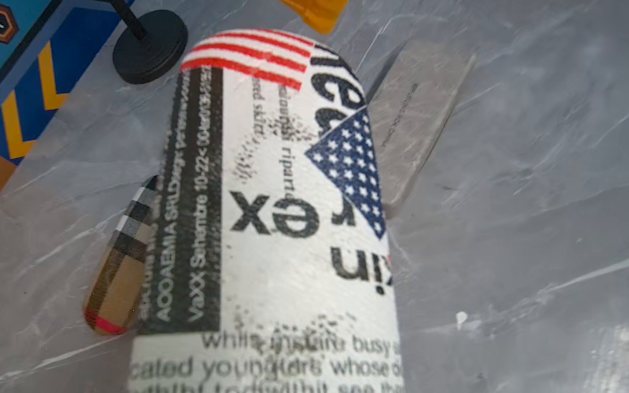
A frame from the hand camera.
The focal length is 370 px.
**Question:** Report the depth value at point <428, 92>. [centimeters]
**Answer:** 35.1 centimeters.

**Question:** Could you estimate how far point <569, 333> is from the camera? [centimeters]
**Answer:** 28.2 centimeters.

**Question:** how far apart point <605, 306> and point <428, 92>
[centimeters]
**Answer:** 20.5 centimeters.

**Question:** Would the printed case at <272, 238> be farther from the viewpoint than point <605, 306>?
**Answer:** No.

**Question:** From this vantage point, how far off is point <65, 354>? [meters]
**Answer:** 0.350 meters.

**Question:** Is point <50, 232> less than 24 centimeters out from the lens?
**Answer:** No.

